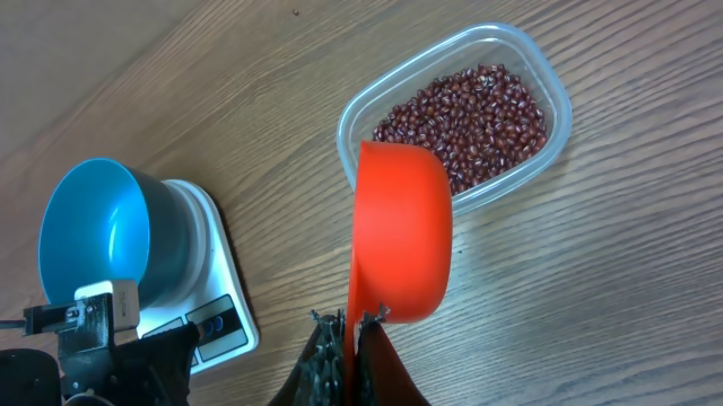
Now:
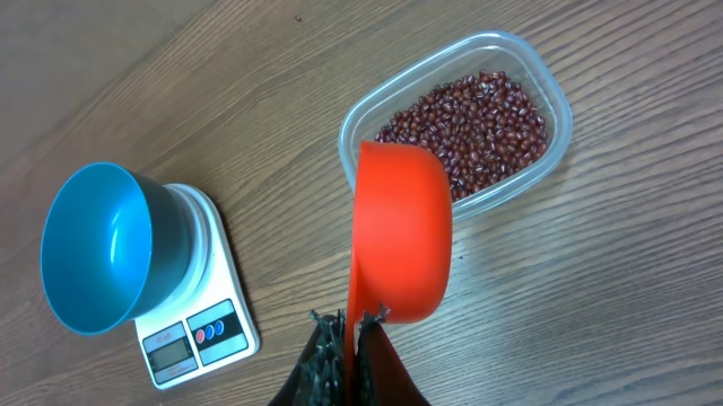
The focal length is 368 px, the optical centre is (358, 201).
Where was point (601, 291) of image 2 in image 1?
[601, 285]
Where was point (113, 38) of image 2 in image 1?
[109, 33]
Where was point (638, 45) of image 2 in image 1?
[639, 37]
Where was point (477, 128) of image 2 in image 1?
[476, 121]
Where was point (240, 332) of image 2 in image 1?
[239, 327]
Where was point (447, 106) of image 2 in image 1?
[446, 99]
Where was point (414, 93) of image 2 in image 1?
[412, 86]
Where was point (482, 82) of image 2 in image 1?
[481, 75]
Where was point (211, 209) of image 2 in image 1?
[210, 205]
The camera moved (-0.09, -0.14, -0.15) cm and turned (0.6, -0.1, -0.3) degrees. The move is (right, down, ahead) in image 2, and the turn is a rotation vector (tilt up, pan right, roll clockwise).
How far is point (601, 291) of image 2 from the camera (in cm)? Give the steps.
Match in image 1: (601, 285)
Lens distortion: small
Corrected for the turn = (601, 285) rotated by (-0.6, 0.1, 0.3) degrees = (602, 290)
Disparity in x = 602 - 601 = 1 px, too small to triangulate
Depth by eye: about 27.6 cm
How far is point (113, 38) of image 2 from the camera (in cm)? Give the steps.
Match in image 1: (109, 33)
Lens distortion: small
Corrected for the turn = (109, 33) rotated by (-0.6, 0.1, 0.3) degrees = (112, 37)
Disparity in x = 112 - 113 = -1 px, too small to triangulate
Depth by eye: about 48.3 cm
